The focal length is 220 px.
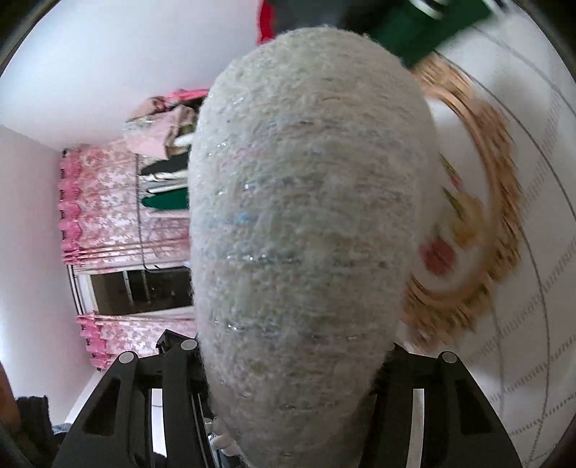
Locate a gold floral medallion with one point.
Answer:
[468,234]

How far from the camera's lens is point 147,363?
0.07m

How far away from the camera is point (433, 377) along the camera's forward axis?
0.07 m

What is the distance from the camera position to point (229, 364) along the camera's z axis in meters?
0.06

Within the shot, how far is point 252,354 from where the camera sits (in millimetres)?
60

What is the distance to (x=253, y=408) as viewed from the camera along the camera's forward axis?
0.196ft

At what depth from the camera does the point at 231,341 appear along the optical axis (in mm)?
62
